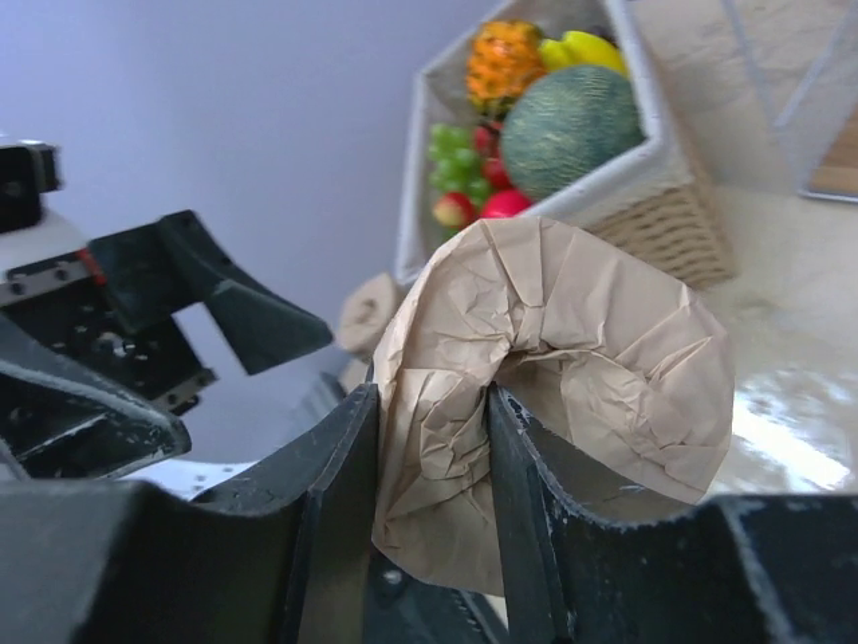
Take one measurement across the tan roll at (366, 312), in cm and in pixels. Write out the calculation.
Actual size ≈ 10.3 cm
Edges: (346, 349), (388, 274)
Size in the image = sqrt((388 - 346)^2 + (349 - 274)^2) = 86 px
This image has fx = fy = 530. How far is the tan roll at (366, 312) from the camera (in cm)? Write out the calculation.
Distance = focal length * actual size / size in the image = 530 * 10.3 / 86 = 63.5 cm
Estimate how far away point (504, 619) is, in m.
0.459
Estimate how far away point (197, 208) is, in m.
0.660
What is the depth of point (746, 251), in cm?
46.0
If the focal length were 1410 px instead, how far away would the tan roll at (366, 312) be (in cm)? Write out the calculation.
Distance = focal length * actual size / size in the image = 1410 * 10.3 / 86 = 168.9 cm
